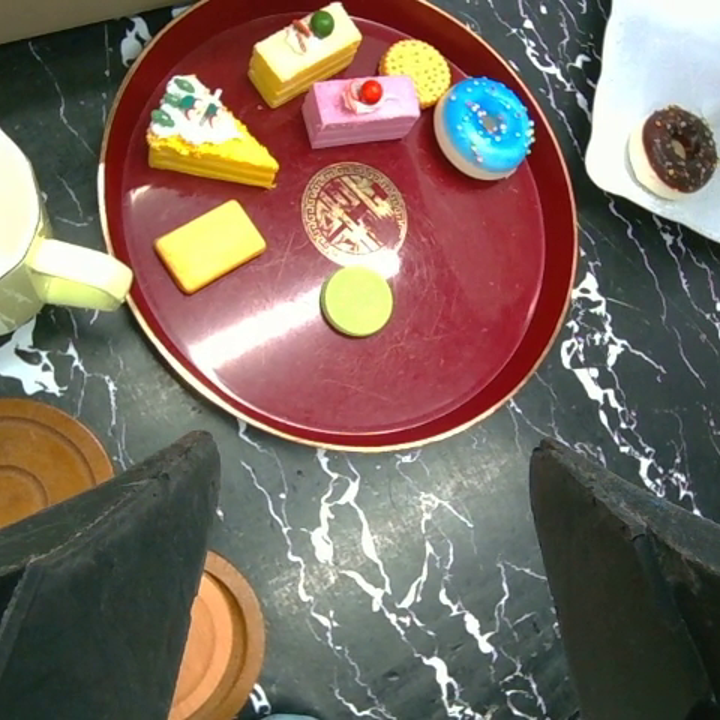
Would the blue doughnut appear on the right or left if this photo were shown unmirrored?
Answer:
right
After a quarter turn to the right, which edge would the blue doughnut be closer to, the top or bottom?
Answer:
bottom
